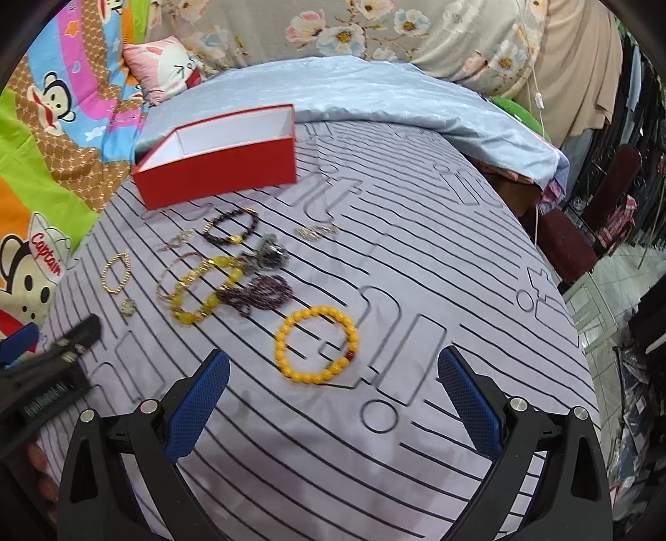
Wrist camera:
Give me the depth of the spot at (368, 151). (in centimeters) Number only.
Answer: 37.1
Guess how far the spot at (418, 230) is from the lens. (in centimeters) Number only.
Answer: 26.4
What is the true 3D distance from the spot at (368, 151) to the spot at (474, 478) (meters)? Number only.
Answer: 0.429
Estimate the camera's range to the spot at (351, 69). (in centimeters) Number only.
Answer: 77.5
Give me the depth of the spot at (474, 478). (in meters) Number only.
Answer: 0.123
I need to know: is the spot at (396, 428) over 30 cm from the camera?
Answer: No
